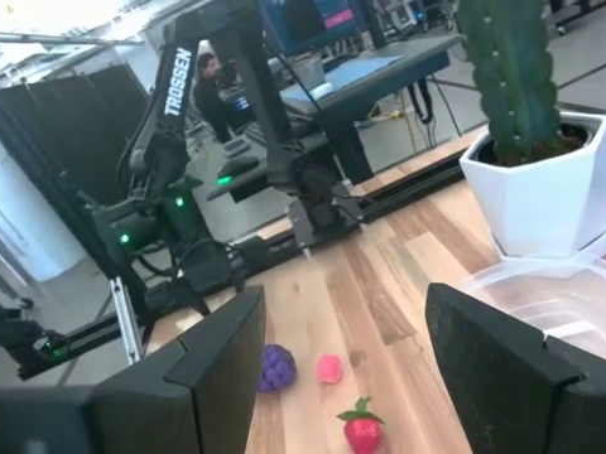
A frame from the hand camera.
Report the horizontal and vertical correction that brings the gripper in line with the fruit at (361, 428). In m, please. No need to be exact.

Right: 0.04 metres and down: 0.23 metres

The fruit at (361, 428): still ahead of the fingertips after they advance 0.08 metres in the direction they face? (Y/N)

Y

